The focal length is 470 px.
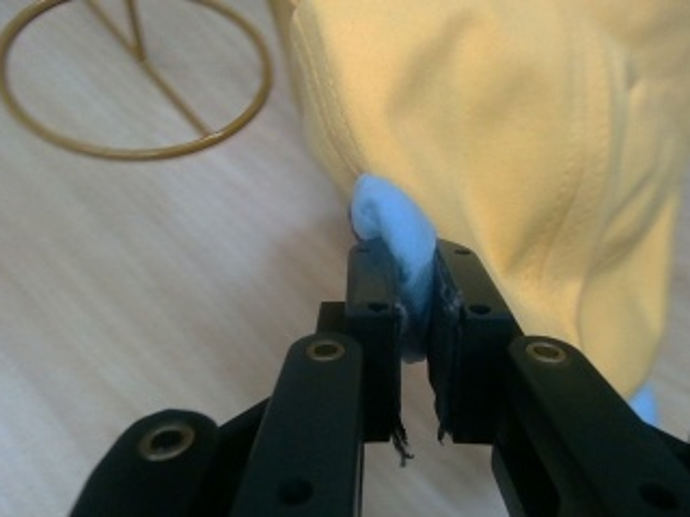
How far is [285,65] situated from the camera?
326 mm

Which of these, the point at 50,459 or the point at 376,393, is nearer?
the point at 376,393

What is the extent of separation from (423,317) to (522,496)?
40 mm

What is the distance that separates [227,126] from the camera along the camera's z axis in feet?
0.94

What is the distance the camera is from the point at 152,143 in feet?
0.90

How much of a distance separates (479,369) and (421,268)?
0.091ft

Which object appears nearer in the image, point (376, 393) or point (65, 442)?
point (376, 393)

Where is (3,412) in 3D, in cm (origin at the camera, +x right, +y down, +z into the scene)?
(-13.9, 6.3, 19.5)

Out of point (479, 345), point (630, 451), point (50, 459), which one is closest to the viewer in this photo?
point (630, 451)

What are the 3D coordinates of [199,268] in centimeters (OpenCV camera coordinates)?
(-7.4, 0.5, 24.1)

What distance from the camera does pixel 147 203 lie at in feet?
0.83

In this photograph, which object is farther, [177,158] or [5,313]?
[177,158]

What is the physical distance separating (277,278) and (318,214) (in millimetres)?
48

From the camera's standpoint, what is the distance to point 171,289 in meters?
0.23

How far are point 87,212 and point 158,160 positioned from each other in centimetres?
4.8

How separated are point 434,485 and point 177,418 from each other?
18.0 centimetres

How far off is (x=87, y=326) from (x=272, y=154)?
0.453 feet

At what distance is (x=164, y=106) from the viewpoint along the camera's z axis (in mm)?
289

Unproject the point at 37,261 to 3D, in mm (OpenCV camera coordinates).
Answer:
(-147, 1, 228)

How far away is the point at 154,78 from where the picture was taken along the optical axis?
299 millimetres

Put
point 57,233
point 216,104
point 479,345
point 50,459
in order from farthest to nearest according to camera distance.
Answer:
point 216,104, point 57,233, point 50,459, point 479,345

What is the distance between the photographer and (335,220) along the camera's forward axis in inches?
10.64

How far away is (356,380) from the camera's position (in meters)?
0.07
